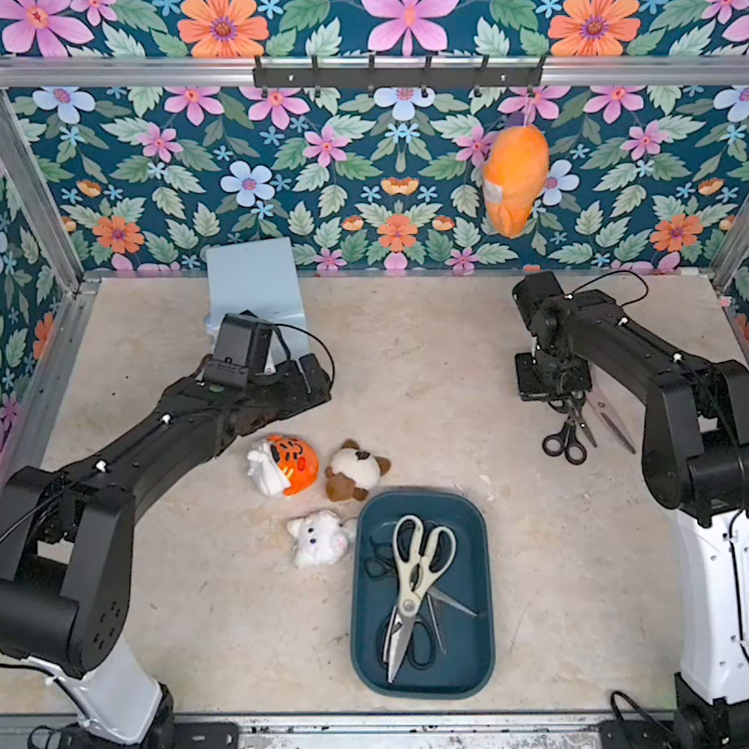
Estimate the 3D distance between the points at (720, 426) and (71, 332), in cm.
100.5
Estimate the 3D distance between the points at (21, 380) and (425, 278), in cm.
71.3
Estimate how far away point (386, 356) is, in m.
1.116
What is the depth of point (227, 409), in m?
0.670
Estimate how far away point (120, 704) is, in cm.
59.7
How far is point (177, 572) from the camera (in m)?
0.895
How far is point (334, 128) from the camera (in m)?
1.049
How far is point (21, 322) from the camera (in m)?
1.129
